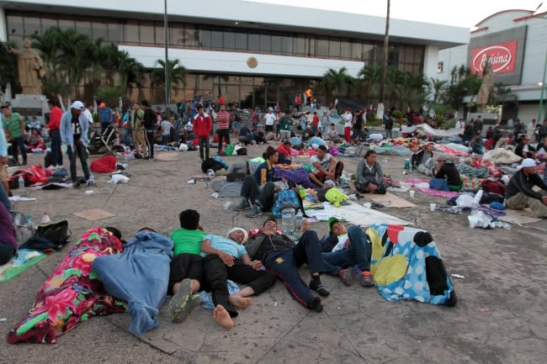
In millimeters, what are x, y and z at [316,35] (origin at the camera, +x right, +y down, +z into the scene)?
(4064, -13730, 36656)

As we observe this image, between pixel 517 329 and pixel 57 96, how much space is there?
31.3 meters

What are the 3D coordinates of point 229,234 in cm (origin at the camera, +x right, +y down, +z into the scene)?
(-57, 68, 509)

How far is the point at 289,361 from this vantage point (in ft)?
10.2

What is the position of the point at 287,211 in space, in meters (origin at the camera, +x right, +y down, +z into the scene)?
(0.22, 0.47, 6.29)

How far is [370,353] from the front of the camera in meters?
3.23

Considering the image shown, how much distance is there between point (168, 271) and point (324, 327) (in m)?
1.66

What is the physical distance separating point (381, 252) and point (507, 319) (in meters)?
1.37

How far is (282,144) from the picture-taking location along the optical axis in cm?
1096

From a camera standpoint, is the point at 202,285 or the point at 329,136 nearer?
the point at 202,285

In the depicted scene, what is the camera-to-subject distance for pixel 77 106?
334 inches

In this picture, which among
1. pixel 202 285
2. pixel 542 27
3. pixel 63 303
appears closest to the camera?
pixel 63 303

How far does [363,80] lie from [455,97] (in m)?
12.2

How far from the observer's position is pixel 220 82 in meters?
34.0

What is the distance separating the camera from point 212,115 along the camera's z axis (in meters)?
20.5

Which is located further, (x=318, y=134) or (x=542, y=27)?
(x=542, y=27)

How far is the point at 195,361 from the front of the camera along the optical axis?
306 cm

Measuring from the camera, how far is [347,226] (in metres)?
6.62

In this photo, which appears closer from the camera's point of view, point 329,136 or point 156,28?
point 329,136

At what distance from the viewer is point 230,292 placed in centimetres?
408

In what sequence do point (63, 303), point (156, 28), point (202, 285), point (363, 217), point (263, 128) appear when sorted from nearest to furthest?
1. point (63, 303)
2. point (202, 285)
3. point (363, 217)
4. point (263, 128)
5. point (156, 28)

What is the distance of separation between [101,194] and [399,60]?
38381mm

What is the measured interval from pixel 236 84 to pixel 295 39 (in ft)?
23.3
